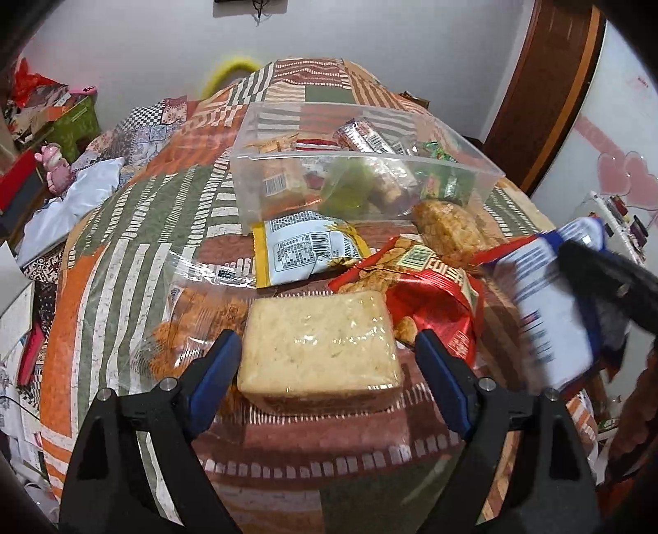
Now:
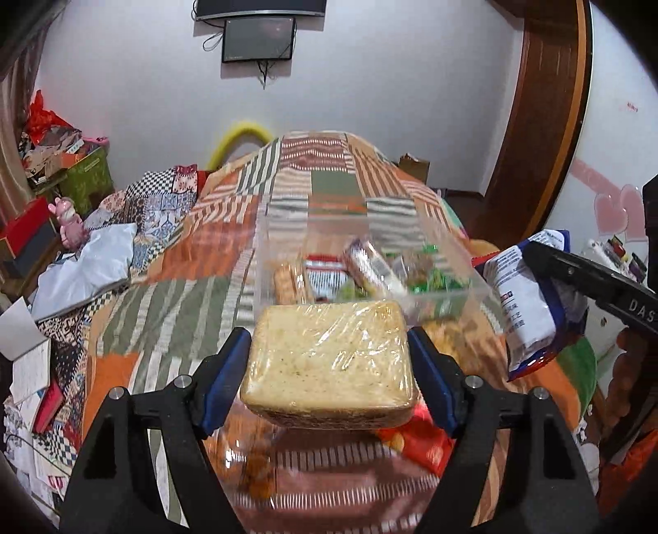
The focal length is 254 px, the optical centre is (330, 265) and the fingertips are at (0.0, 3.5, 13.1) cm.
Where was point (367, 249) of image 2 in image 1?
[363, 127]
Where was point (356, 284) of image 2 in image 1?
[350, 150]
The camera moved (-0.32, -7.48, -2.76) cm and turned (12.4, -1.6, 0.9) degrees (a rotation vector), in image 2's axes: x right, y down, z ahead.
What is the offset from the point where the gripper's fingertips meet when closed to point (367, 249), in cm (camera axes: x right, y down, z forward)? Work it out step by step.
In image 1: (363, 127)
Lens distortion: too large to triangulate
Estimated depth ~ 29.5 cm
Right of the camera = (x - centre x) * depth / focal length = (367 - 330) * 29.5 / 254 = 4.3 cm
Down from the camera = (y - centre y) * depth / focal length = (249 - 265) * 29.5 / 254 = -1.9 cm
Offset = (right, down, depth) - fingertips = (4.3, -1.9, 29.5) - (0.0, 3.5, 13.1) = (4.3, -5.4, 16.4) cm
Between the fingers? no
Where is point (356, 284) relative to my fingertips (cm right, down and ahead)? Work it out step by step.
In image 1: (350, 150)
Lens distortion: too large to triangulate
Estimated depth ~ 29.0 cm
Right of the camera = (x - centre x) * depth / focal length = (356 - 330) * 29.0 / 254 = 3.0 cm
Down from the camera = (y - centre y) * depth / focal length = (284 - 265) * 29.0 / 254 = 2.2 cm
Offset = (right, down, depth) - fingertips = (3.0, 2.2, 29.0) - (0.0, 3.5, 13.1) = (3.0, -1.3, 15.9) cm
Between the fingers? no
